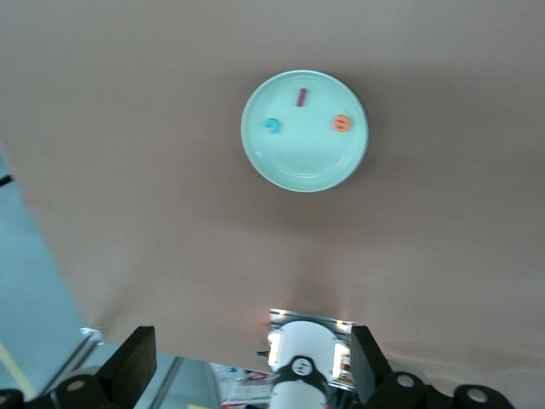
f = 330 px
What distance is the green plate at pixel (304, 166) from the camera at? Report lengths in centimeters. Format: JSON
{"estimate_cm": 56.2}
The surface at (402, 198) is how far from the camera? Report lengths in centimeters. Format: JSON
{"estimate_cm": 56.5}
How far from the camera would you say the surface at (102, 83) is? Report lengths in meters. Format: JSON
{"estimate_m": 0.564}
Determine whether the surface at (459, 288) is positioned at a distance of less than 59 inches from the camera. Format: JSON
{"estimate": true}
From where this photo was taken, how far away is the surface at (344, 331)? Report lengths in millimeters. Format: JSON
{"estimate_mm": 768}
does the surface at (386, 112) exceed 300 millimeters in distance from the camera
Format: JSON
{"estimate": true}
